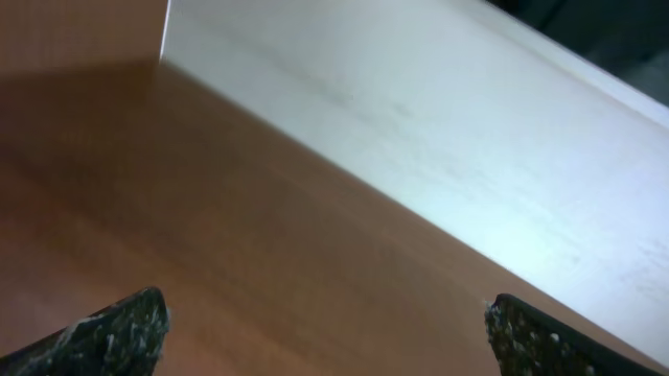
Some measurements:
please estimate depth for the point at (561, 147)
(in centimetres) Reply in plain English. Seen from the camera, the point at (561, 147) lies at a depth of 59.1 centimetres.
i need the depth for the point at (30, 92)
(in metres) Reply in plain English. The range from the camera to the point at (30, 92) is 0.481 metres.
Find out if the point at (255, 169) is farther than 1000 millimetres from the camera No.
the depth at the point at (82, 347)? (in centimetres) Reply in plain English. The distance from the camera to the point at (82, 347) is 6.2 centimetres.
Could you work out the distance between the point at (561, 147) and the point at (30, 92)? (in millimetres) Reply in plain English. The actual distance between the point at (561, 147) and the point at (30, 92) is close to 843 millimetres.
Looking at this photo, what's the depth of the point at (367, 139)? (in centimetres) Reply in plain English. The point at (367, 139) is at a depth of 69.1 centimetres.
